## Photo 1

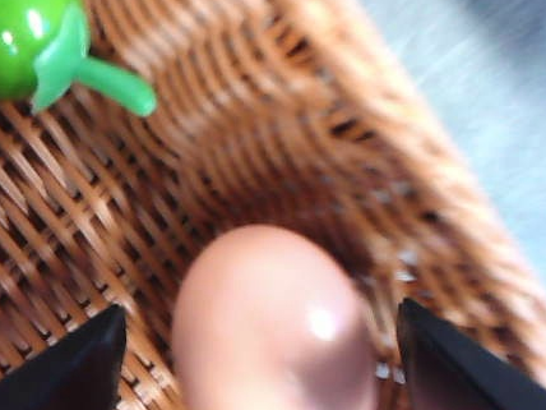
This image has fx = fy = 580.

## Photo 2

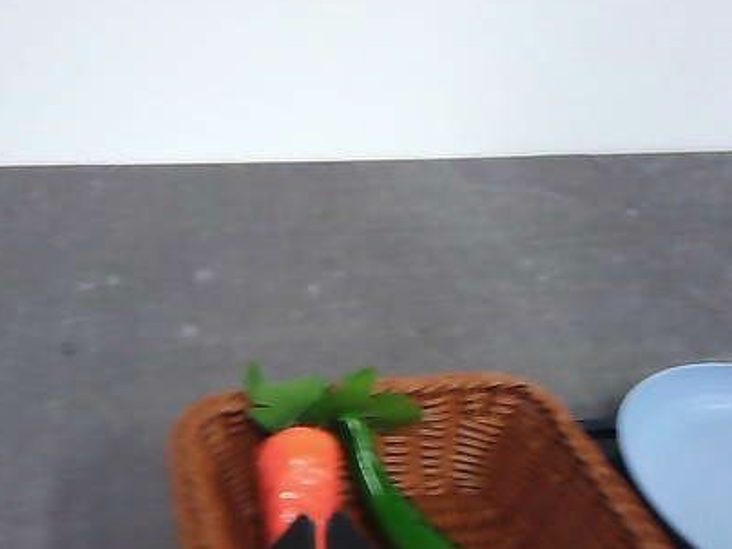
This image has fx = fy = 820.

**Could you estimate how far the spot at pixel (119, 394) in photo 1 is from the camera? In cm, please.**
14.3 centimetres.

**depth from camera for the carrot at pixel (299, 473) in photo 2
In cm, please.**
35.1 centimetres.

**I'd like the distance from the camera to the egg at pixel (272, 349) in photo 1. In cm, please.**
11.7 centimetres.

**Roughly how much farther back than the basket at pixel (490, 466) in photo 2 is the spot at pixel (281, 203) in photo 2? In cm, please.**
29.9 centimetres.

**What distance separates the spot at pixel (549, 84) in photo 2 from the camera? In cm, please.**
84.1 centimetres.

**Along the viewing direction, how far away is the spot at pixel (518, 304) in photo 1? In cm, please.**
11.9 centimetres.

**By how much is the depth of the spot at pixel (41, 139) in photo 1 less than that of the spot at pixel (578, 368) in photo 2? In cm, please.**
42.2 centimetres.

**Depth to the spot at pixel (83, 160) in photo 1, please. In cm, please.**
13.8 centimetres.

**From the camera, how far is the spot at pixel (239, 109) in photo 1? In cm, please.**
12.2 centimetres.

